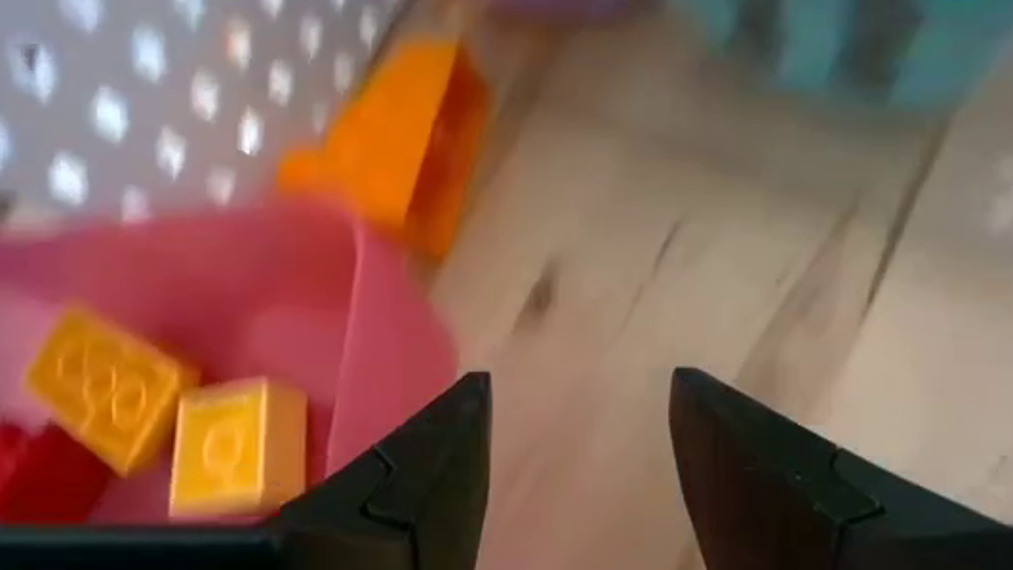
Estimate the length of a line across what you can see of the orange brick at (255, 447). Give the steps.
Physical span ≈ 3.7 cm
Edges: (176, 447), (303, 447)
Span in the image = 303 − 176 = 127 px
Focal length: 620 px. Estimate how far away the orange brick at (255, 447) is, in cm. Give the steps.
Distance from the camera = focal length × physical span / span in the image = 620 × 3.7 / 127 = 18.1 cm
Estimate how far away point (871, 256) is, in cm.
16.5
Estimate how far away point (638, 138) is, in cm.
19.7
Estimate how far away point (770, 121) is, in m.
0.19
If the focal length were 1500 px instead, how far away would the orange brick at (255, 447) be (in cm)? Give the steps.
Distance from the camera = focal length × physical span / span in the image = 1500 × 3.7 / 127 = 43.7 cm
